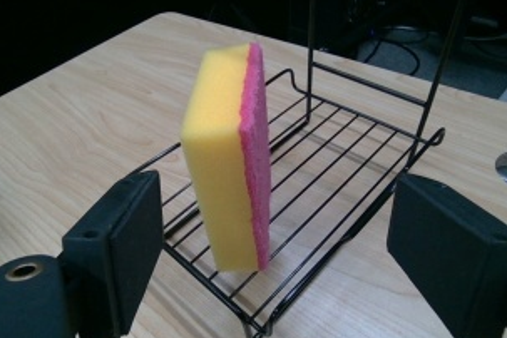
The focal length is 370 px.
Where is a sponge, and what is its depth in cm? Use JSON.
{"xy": [225, 129], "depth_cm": 13.9}
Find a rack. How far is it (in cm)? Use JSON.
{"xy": [358, 151], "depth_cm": 32.8}
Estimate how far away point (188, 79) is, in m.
0.445
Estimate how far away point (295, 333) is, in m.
0.224
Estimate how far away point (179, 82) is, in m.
0.443
